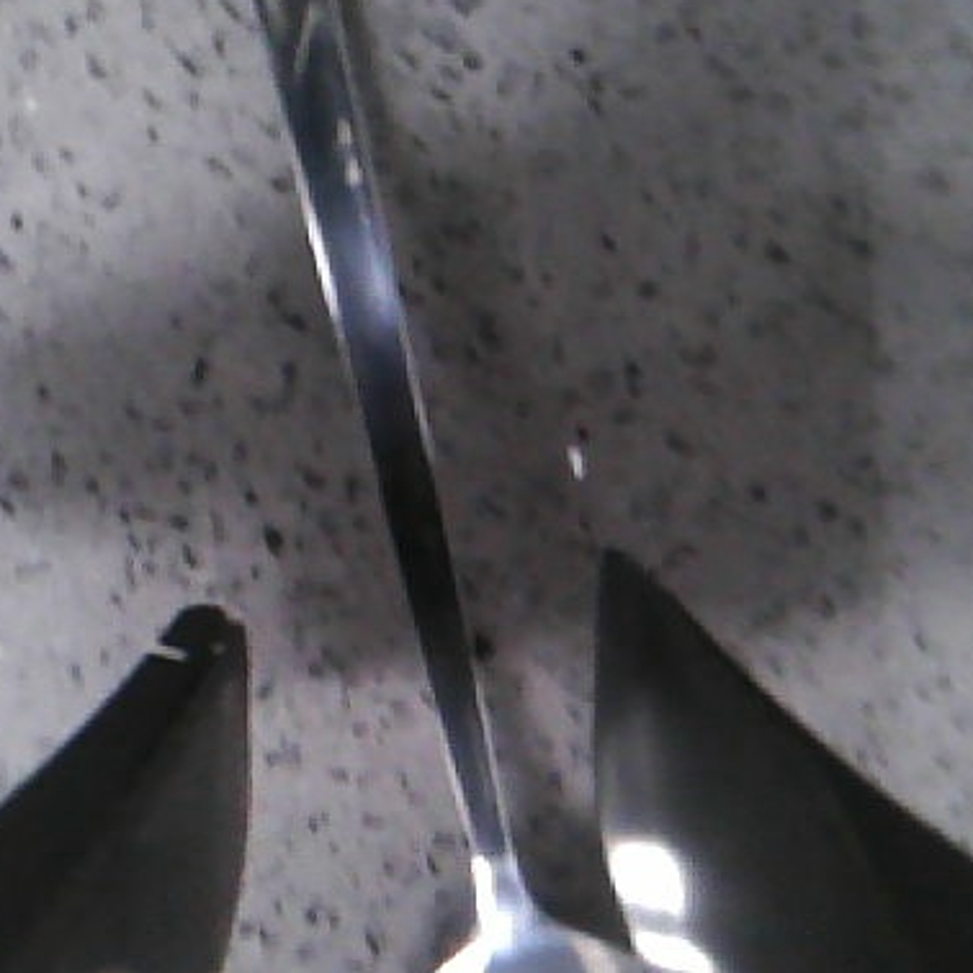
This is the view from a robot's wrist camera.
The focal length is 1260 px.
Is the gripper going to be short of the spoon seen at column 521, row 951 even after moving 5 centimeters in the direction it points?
No
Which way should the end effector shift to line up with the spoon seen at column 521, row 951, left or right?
Right
